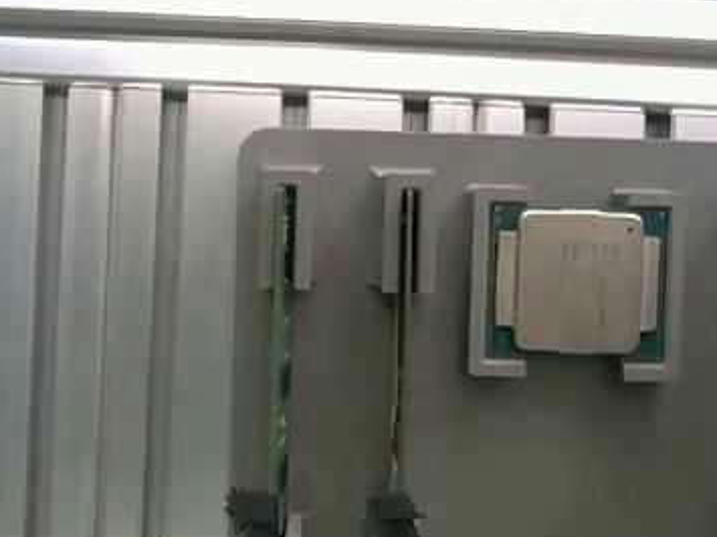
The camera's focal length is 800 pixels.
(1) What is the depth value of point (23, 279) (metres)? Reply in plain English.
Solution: The camera is separated from point (23, 279) by 0.253 metres.
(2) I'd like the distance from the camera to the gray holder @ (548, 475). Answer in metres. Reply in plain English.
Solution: In this image, the depth of the gray holder @ (548, 475) is roughly 0.264 metres.
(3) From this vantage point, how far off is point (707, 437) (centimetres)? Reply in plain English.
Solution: The distance between the lens and point (707, 437) is 26.8 centimetres.
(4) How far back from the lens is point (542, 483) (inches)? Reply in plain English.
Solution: From where the picture was taken, point (542, 483) is about 10.4 inches away.
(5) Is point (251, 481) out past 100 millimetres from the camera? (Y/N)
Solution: Y
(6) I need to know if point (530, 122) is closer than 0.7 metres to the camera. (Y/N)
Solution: Y
